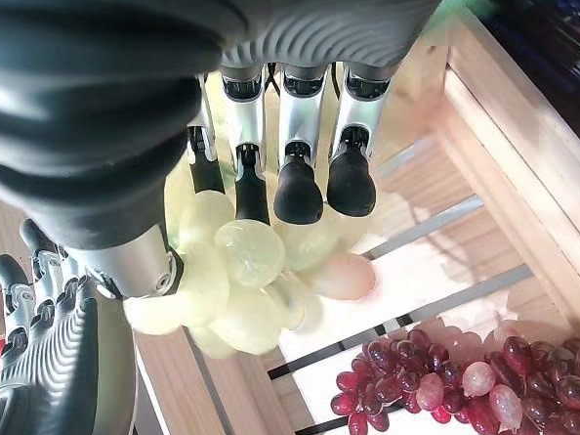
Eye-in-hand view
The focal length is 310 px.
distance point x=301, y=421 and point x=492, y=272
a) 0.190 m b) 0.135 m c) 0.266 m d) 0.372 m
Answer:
c) 0.266 m
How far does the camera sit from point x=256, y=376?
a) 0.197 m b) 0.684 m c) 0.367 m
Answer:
c) 0.367 m
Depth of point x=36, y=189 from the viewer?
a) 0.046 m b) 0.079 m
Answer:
a) 0.046 m
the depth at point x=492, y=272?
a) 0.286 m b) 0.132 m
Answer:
a) 0.286 m
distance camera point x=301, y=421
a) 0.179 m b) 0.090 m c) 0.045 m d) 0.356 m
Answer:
d) 0.356 m
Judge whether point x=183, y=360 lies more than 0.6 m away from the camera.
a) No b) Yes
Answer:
a) No
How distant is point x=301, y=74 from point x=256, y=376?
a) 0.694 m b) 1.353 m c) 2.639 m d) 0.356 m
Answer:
d) 0.356 m
